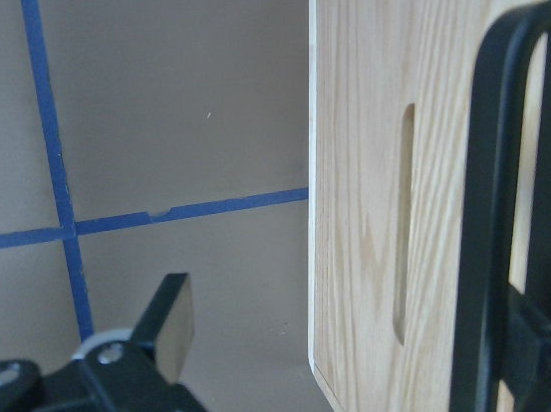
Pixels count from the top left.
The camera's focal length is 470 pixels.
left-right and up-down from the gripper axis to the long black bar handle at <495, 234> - Right by 4.1 cm / up by 3.0 cm
